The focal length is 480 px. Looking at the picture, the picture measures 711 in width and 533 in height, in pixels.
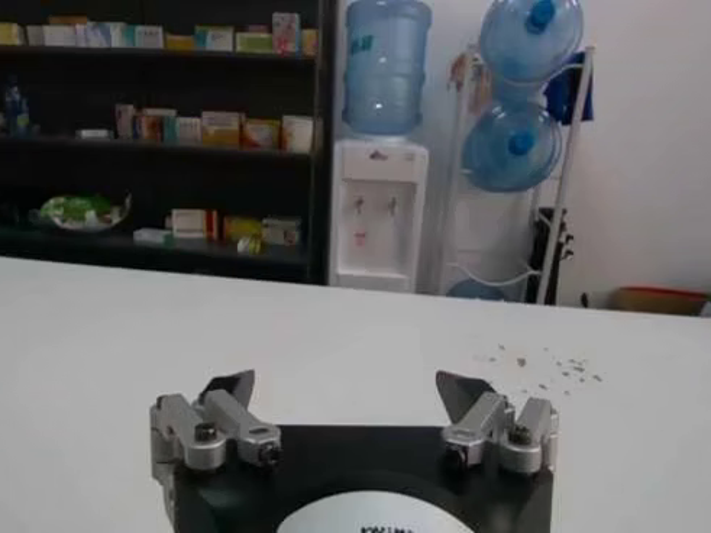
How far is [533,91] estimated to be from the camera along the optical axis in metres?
1.468

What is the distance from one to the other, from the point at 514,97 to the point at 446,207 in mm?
484

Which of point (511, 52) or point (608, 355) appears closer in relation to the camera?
point (608, 355)

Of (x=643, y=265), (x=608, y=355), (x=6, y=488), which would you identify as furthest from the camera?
(x=643, y=265)

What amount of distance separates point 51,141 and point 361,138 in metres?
1.112

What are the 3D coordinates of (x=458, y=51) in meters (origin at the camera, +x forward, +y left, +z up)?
(1.670, -0.348, 0.735)

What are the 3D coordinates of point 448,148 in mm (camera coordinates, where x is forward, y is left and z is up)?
(1782, -335, 430)

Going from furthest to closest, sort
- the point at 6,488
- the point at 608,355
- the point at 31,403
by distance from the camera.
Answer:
the point at 608,355 > the point at 31,403 > the point at 6,488

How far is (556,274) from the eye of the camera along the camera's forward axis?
5.903 ft

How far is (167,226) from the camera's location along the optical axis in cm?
185.2

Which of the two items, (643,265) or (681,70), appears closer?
(681,70)

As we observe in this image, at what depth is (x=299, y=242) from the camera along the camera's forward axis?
1824 mm

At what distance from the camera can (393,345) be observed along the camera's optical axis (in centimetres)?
51.2

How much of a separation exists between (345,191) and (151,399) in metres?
1.169

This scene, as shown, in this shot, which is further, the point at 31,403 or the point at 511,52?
the point at 511,52

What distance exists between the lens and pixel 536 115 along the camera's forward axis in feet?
4.750

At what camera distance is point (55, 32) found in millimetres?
1579

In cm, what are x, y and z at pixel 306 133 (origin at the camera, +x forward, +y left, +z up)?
(159.5, 16.7, 44.1)

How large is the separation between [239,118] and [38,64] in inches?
33.44

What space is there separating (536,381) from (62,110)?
2.051 m

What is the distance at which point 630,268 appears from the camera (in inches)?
74.68

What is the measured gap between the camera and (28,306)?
0.543 metres

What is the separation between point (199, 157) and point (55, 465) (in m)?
1.670
